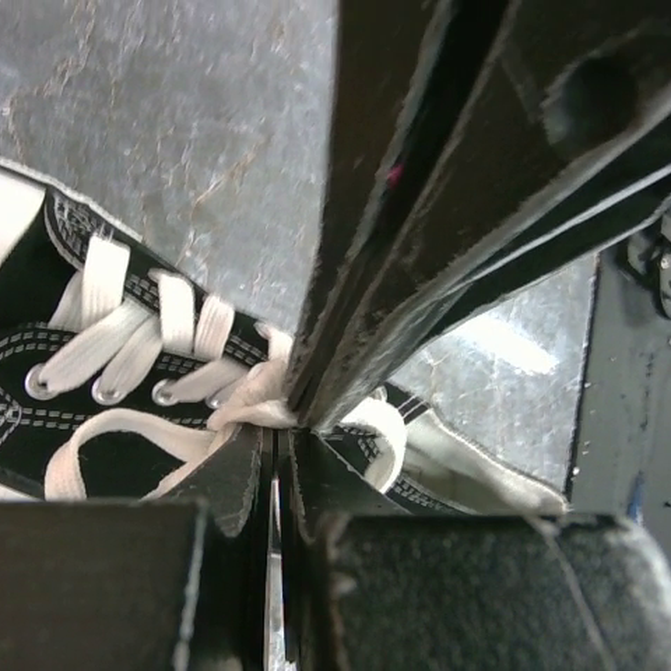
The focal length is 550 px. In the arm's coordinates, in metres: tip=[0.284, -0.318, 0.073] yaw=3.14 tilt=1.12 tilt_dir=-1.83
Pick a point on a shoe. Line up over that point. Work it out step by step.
Shoe: pixel (10, 332)
Going straight down, the gripper lands at: (199, 415)
Offset right in the image ≈ -0.067 m
Offset up in the image ≈ 0.018 m
Image right, in the arm's axes = (cos(yaw), sin(yaw)) = (cos(3.14), sin(3.14)) = (-1.000, 0.002)
Image up, in the arm's axes = (-sin(yaw), cos(yaw)) = (-0.002, -1.000)
Move = offset right × image right + offset up × image up = -0.067 × (-1.000, 0.002) + 0.018 × (-0.002, -1.000) = (0.067, -0.018) m
New position = tip + move = (0.284, -0.318) + (0.067, -0.018) = (0.351, -0.336) m
Length of the move = √(0.067² + (-0.018)²) = 0.069 m
Lined up before the move (within 0.02 m)? 0.069 ≥ 0.02, so no
